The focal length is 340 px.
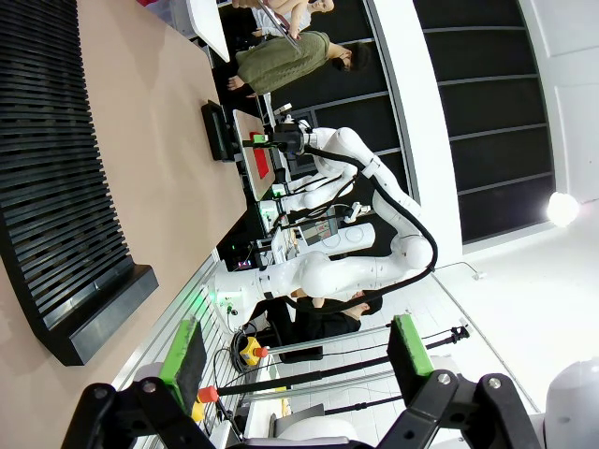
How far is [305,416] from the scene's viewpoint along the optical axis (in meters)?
1.127

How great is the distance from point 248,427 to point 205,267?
1.709 ft

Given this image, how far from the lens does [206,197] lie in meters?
0.807

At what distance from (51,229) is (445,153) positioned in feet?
16.847

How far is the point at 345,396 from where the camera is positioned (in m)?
3.007

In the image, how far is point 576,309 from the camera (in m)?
2.998

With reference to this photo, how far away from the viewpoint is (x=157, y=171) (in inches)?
22.28

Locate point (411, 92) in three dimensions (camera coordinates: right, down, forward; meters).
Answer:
(1.591, -1.951, 4.362)

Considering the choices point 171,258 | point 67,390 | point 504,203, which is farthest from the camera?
point 504,203

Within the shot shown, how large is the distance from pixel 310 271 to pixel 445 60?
4.757 m

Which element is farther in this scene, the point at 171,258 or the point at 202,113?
the point at 202,113

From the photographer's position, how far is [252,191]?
2002 millimetres

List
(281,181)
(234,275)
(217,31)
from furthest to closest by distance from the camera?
(281,181)
(217,31)
(234,275)

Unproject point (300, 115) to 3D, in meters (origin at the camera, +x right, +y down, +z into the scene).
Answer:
(0.027, -1.669, 4.770)

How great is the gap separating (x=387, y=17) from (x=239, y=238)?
3.952 metres

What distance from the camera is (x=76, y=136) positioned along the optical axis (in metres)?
0.314

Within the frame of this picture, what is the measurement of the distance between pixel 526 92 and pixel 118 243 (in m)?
6.188

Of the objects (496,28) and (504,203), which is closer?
(496,28)

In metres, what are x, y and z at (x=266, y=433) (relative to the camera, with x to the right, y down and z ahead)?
(-0.112, 0.699, 1.016)

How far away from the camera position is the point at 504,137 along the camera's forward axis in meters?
4.709

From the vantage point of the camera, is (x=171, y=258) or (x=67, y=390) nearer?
(x=67, y=390)

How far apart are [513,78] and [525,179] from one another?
1743 mm

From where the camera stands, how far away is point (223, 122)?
1.030 metres
